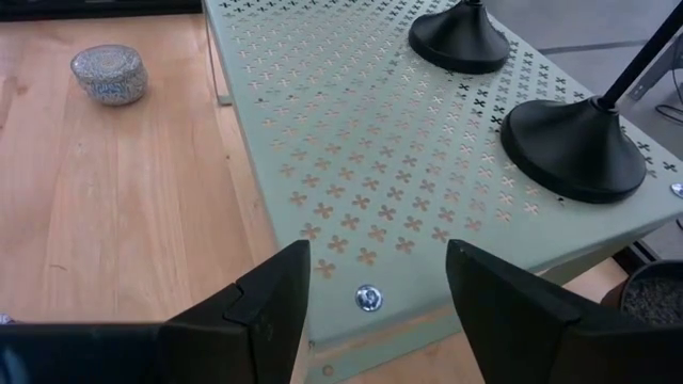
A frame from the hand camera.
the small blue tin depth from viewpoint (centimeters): 33.7
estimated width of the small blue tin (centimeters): 5.9
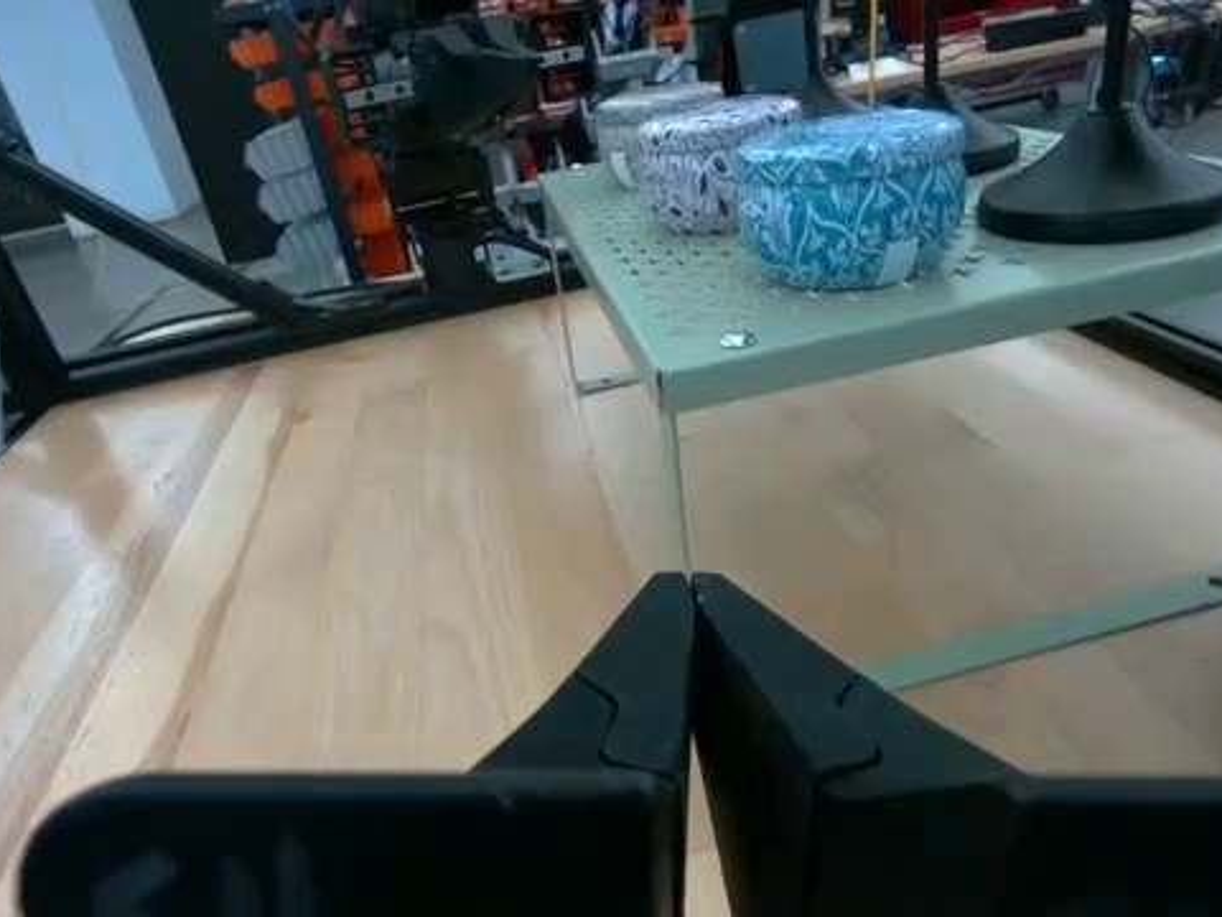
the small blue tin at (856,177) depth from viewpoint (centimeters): 20.5
